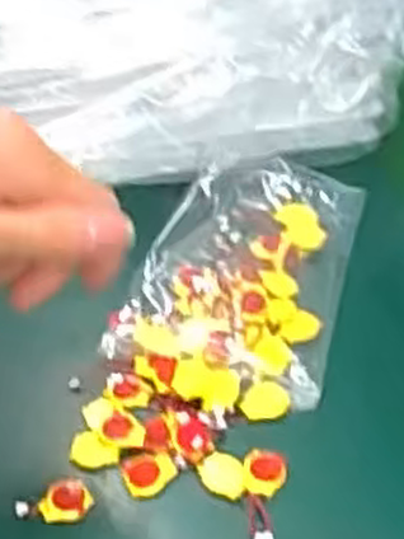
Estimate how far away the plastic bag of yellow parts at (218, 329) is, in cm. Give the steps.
Edge pixels: (249, 162), (149, 499)
True size ≈ 19.5 cm
Apparent size = √((249 - 149)² + (499 - 162)²) = 352 px
Focal length ≈ 940 px
Distance = focal length · true size / apparent size = 940 · 19.5 / 352 = 52.1 cm
